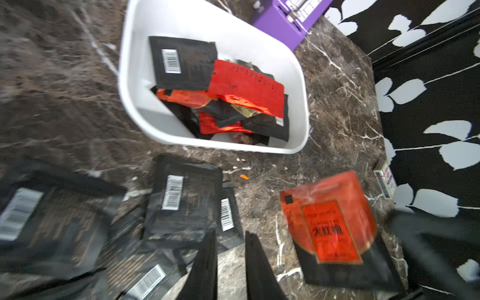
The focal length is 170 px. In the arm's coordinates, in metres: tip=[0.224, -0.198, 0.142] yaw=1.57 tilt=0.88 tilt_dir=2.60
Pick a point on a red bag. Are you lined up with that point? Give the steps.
Red bag: pixel (245, 88)
Going straight down, the gripper lands at: (182, 217)
Error right in the picture ≈ 0.058 m
Error up in the picture ≈ 0.148 m
Picture right, in the arm's axes = (cos(yaw), sin(yaw)) = (cos(1.57), sin(1.57)) = (0.001, 1.000)
Picture up, in the arm's axes = (-sin(yaw), cos(yaw)) = (-1.000, 0.001)
Move = error right × picture right + error up × picture up = 0.058 × (0.001, 1.000) + 0.148 × (-1.000, 0.001) = (-0.148, 0.058) m
New position = tip + move = (0.224, -0.198) + (-0.148, 0.058) = (0.076, -0.140) m
Length of the move = √((-0.148)² + 0.058²) = 0.159 m
Lined up (within 0.02 m)? 0.159 ≥ 0.02, so no
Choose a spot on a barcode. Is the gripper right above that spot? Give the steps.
Barcode: pixel (144, 286)
Going straight down, the gripper lands at: (182, 217)
Error right in the picture ≈ -0.029 m
Error up in the picture ≈ -0.063 m
Picture right, in the arm's axes = (cos(yaw), sin(yaw)) = (cos(1.57), sin(1.57)) = (0.001, 1.000)
Picture up, in the arm's axes = (-sin(yaw), cos(yaw)) = (-1.000, 0.001)
Move = error right × picture right + error up × picture up = -0.029 × (0.001, 1.000) + (-0.063) × (-1.000, 0.001) = (0.063, -0.029) m
New position = tip + move = (0.224, -0.198) + (0.063, -0.029) = (0.287, -0.227) m
Length of the move = √(0.063² + (-0.029)²) = 0.069 m
Lined up (within 0.02 m)? 0.069 ≥ 0.02, so no
